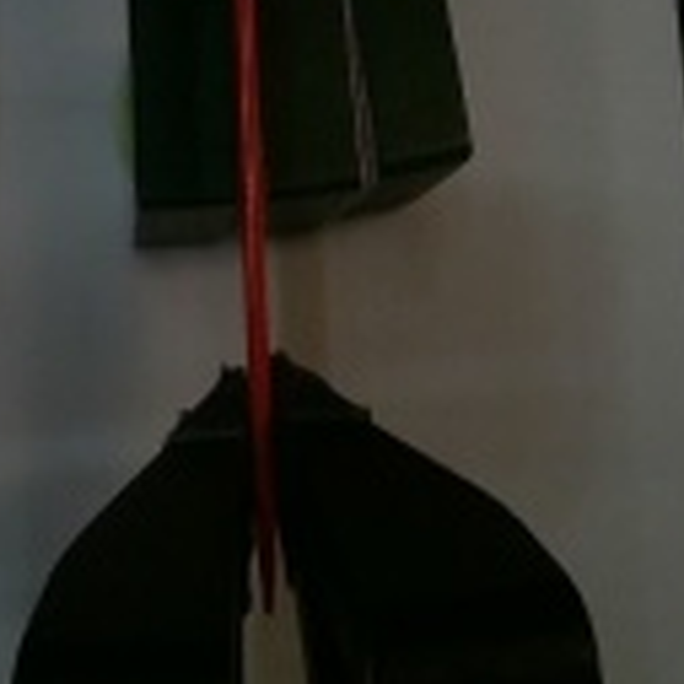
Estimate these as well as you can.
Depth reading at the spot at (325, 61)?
The range from the camera to the spot at (325, 61) is 158 mm.

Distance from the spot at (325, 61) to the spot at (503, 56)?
Taking depth into account, the spot at (503, 56) and the spot at (325, 61) are 68 mm apart.

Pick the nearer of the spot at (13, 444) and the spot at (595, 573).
Out of the spot at (13, 444) and the spot at (595, 573), closest to the camera is the spot at (13, 444).

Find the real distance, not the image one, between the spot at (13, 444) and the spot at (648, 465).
The estimated distance from the spot at (648, 465) to the spot at (13, 444) is 146 mm.

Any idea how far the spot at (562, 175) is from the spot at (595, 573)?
In the real scene, the spot at (562, 175) and the spot at (595, 573) are separated by 71 mm, point to point.

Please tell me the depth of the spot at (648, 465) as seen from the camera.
The depth of the spot at (648, 465) is 207 mm.

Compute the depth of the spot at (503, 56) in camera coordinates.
The depth of the spot at (503, 56) is 209 mm.

